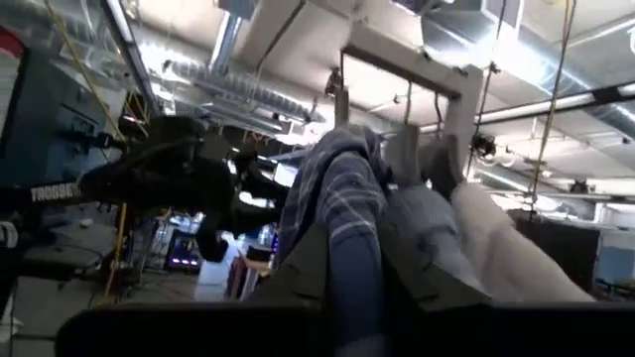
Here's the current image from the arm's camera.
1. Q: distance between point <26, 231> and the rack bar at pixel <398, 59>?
0.64 meters.
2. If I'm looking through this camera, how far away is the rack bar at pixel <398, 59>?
0.29 meters.
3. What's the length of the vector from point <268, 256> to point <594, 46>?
2.82 meters.
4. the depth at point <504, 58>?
2.28 meters.
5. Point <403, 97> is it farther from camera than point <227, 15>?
Yes.
